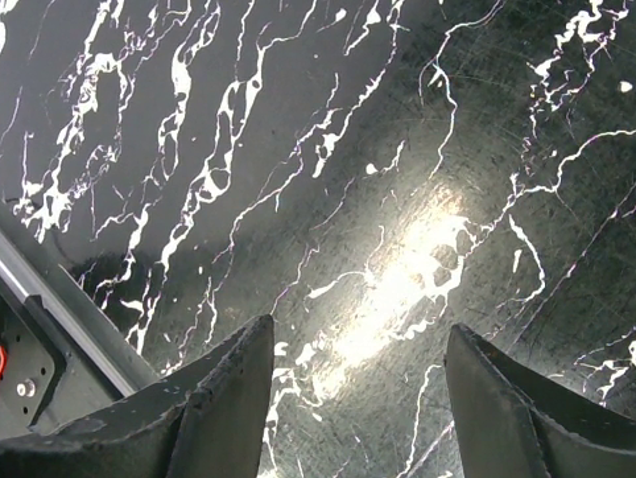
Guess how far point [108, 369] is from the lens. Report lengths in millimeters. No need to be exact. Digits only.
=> 384
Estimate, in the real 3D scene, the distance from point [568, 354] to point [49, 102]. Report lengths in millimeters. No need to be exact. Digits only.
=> 418
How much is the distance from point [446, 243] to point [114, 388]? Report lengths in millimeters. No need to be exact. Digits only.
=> 269
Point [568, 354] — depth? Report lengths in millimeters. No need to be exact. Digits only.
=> 224
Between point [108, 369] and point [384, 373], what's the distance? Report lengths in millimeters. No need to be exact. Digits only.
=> 221
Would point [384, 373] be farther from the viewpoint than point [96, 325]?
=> No
